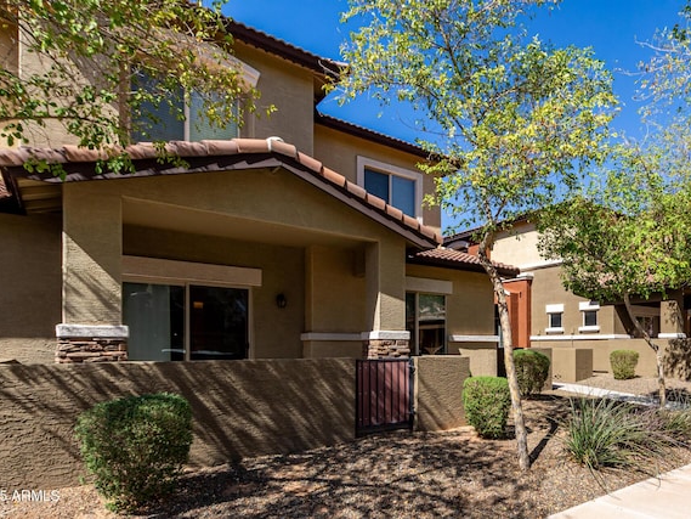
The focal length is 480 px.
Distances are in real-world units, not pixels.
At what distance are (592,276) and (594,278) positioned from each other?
109 mm

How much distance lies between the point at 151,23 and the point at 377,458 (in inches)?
265

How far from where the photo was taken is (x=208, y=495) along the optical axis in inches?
226

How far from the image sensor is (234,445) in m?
7.06

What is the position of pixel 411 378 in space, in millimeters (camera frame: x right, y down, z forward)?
(1245, 2252, 9143)

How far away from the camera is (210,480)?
20.4ft

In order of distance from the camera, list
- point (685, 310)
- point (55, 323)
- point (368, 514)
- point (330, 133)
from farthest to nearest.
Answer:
1. point (685, 310)
2. point (330, 133)
3. point (55, 323)
4. point (368, 514)

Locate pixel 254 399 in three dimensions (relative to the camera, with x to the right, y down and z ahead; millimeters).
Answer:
(-1359, 2089, 7309)

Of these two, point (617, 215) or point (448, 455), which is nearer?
point (448, 455)

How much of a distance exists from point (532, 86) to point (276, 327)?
23.0 feet

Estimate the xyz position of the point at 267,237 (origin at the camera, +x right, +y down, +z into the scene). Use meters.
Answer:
(-1.60, -0.45, 10.10)

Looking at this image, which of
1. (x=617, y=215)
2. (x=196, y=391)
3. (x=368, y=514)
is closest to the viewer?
(x=368, y=514)

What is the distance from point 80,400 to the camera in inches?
241

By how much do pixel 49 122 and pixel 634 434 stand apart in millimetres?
10843

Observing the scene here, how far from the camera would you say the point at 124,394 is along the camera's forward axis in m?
6.37

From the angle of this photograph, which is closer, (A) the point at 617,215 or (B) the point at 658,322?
(A) the point at 617,215

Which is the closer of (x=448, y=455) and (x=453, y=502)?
(x=453, y=502)

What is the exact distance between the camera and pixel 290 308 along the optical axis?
36.3 feet

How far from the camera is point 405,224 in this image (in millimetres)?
9925

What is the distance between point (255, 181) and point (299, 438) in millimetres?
4329

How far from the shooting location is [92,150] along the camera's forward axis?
20.9 ft

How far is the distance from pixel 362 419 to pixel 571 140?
5.69 m

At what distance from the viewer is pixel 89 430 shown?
17.5ft
